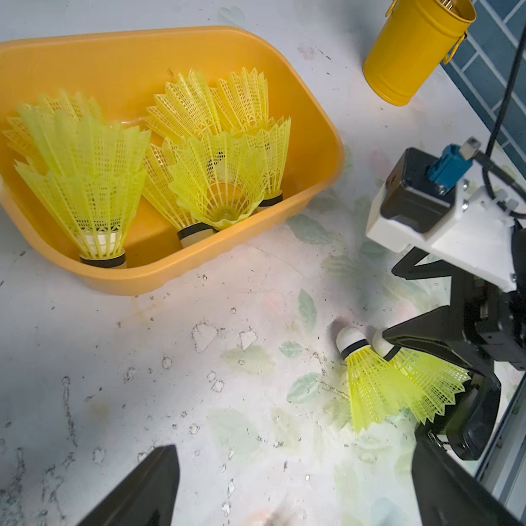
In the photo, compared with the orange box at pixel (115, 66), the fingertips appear lower.
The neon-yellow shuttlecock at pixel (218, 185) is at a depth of 0.226 m.
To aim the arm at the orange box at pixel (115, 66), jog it 0.136 m to the left and 0.123 m up.
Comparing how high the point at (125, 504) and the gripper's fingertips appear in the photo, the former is lower.
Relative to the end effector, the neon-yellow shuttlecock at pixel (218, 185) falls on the left.
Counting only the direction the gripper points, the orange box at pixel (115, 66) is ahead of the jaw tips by 0.207 m.
